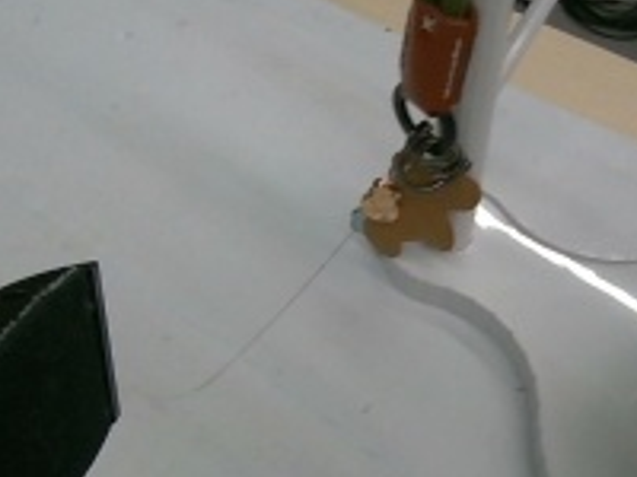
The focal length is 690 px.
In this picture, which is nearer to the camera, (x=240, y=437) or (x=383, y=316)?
(x=240, y=437)

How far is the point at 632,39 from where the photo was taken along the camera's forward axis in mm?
1353

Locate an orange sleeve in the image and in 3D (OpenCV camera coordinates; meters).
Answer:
(437, 52), at (0.034, -0.053, 0.195)

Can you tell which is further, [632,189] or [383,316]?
[632,189]

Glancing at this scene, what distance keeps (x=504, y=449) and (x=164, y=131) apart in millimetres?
226

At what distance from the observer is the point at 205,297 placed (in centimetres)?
29.8

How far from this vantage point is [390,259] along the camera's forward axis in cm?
28.9

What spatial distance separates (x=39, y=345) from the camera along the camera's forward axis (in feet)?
0.255

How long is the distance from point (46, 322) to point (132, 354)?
21.3 centimetres

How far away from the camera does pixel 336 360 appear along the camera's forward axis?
0.908 feet

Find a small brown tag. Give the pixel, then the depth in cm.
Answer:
[418, 217], 26.5 cm

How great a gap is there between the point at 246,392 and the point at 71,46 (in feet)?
0.797

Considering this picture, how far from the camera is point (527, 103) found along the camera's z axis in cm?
35.7

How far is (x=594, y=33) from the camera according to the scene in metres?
1.359

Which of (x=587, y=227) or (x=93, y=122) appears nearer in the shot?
(x=587, y=227)

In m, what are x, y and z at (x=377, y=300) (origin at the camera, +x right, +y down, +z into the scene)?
(0.025, 0.026, 0.292)

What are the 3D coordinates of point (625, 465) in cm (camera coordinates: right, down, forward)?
(10.7, 7.9, 23.0)

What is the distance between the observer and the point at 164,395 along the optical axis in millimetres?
272

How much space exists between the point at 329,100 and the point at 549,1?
0.151 metres
